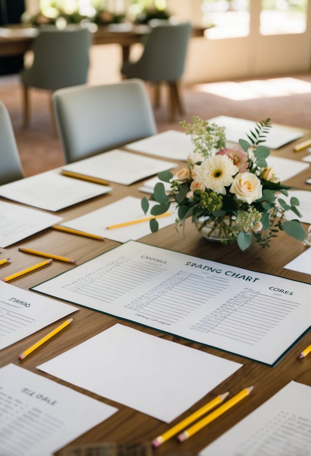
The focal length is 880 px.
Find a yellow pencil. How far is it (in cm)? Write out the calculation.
Pixel: (214, 414)
Opposite edges: (179, 440), (253, 387)
Span in pixels = √((253 − 179)² + (440 − 387)²) = 91 px
True span ≈ 18.3 cm
Distance = focal length × true span / span in pixels = 880 × 18.3 / 91 = 177.0 cm
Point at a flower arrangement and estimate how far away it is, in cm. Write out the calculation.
Pixel: (227, 188)
Opposite edges: (159, 173), (304, 230)
Span in pixels = √((304 − 159)² + (230 − 173)²) = 156 px
True span ≈ 39.1 cm
Distance = focal length × true span / span in pixels = 880 × 39.1 / 156 = 220.6 cm
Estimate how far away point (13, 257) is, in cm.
227.0
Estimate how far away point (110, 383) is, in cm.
184.3
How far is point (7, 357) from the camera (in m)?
1.912
